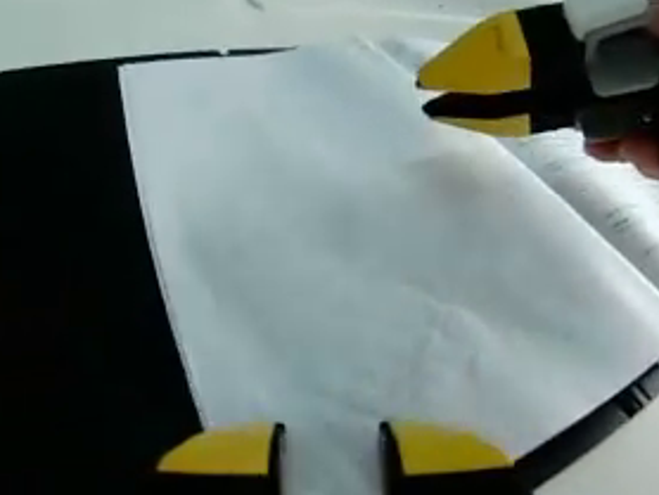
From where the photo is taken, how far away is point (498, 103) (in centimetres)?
19.9

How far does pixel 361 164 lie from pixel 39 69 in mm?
223

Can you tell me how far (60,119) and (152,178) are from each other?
8.1 cm

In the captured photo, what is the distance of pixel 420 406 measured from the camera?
14.0 centimetres

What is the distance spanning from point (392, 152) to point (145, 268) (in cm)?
13.1

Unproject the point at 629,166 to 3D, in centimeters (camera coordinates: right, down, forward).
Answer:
(19.1, -4.7, 27.4)

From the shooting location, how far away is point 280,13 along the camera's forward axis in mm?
422

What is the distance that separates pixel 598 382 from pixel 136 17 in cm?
41.5

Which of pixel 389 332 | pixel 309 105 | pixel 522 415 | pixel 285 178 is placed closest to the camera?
pixel 522 415

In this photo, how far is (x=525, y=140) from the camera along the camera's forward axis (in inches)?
10.47

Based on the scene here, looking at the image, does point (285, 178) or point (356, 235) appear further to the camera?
point (285, 178)

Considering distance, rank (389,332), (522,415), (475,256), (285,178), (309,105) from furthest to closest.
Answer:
1. (309,105)
2. (285,178)
3. (475,256)
4. (389,332)
5. (522,415)

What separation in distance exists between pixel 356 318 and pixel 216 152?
4.36 inches

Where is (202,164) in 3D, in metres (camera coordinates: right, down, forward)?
(-0.057, -0.037, 0.217)

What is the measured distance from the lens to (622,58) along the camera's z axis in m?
0.155

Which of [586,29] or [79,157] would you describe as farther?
[79,157]

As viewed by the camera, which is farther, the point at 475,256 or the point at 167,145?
the point at 167,145

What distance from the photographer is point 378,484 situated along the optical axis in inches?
4.72

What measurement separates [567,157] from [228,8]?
12.83 inches

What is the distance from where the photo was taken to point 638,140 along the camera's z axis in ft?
0.581

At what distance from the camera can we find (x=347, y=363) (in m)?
0.149

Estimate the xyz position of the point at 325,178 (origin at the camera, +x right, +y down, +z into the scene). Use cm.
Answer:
(-0.2, -3.0, 21.9)

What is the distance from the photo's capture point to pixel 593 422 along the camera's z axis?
0.145 meters
